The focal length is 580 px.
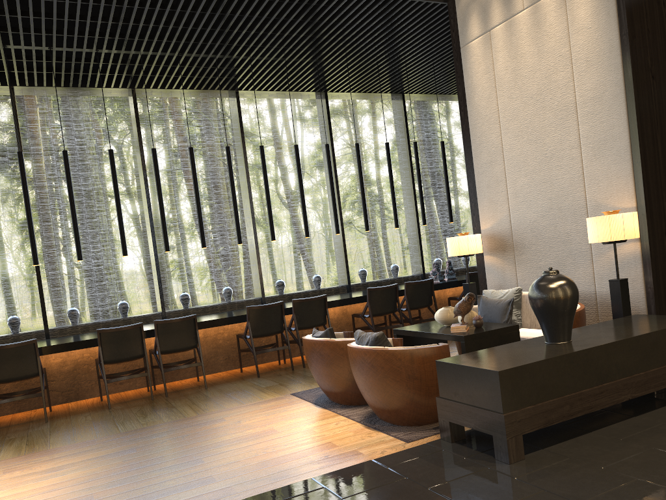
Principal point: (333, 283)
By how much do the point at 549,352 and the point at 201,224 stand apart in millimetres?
4907

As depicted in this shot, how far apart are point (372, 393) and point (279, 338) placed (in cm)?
369

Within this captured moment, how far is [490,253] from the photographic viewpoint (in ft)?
20.9

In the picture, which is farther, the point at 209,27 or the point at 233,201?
the point at 233,201

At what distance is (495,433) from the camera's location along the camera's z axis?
3221 millimetres

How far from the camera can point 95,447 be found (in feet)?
14.9

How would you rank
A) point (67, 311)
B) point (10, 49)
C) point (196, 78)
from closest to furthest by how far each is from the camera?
point (10, 49) < point (67, 311) < point (196, 78)

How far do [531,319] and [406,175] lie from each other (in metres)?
5.19

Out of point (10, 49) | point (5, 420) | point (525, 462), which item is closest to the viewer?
point (525, 462)

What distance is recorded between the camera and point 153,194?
2070cm

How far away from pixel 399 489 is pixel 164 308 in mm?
5870

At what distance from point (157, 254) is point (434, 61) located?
16.1 feet

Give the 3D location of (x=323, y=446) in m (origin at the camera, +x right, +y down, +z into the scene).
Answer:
(-0.06, 1.09, 3.88)

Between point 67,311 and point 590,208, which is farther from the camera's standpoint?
point 67,311

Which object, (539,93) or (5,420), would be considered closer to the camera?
(539,93)

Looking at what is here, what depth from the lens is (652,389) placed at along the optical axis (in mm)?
3686

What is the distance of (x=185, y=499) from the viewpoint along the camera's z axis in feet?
10.7

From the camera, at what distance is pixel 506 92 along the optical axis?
19.2 feet

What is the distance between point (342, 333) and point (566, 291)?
2.26 metres

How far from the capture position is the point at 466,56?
632 cm

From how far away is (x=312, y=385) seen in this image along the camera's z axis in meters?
5.82

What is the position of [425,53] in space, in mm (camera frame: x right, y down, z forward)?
(1300, -3230, 8079)

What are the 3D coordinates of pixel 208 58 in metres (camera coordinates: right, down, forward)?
(-1.57, -2.83, 7.25)
